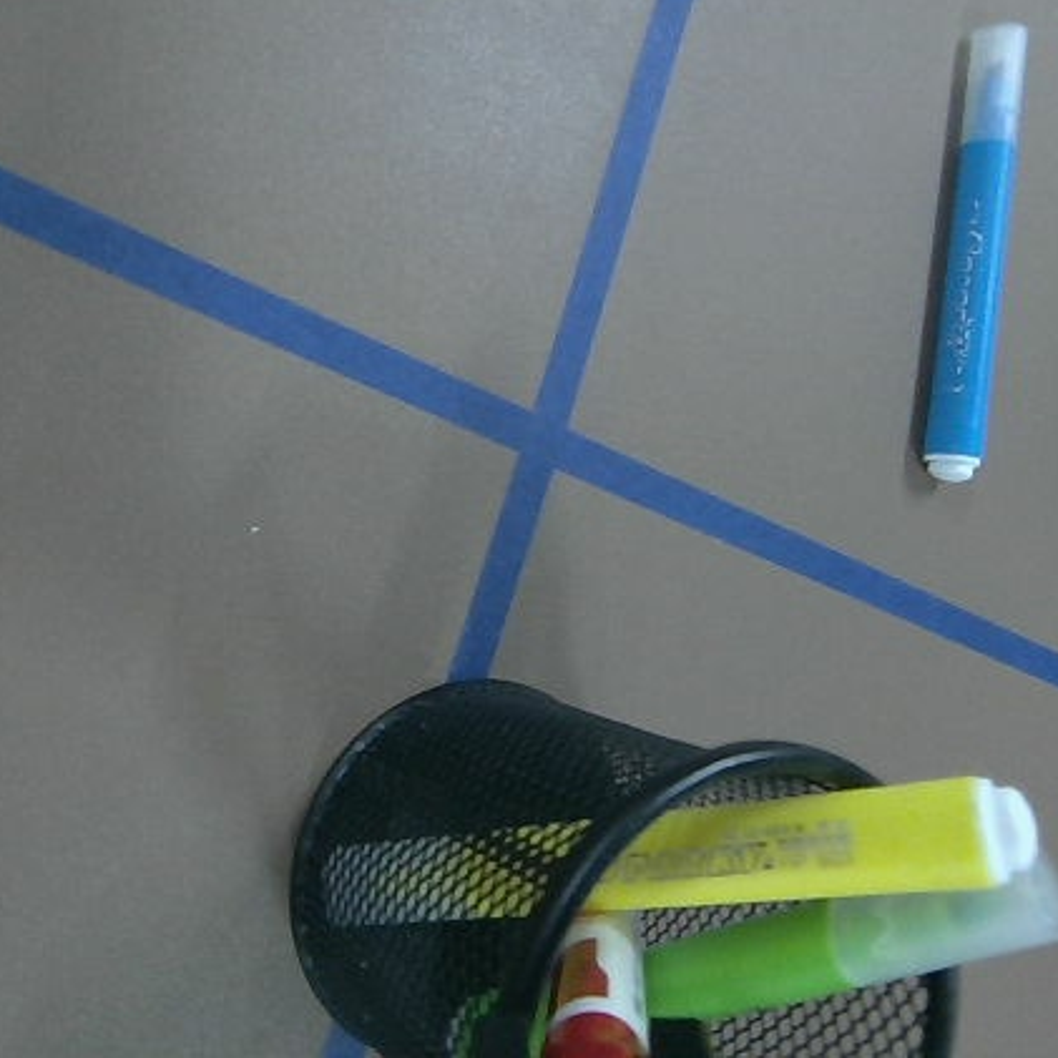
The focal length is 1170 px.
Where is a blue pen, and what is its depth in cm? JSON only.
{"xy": [966, 343], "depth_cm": 35.8}
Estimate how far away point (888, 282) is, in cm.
36.9
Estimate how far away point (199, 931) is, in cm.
25.7
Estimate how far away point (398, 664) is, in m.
0.282
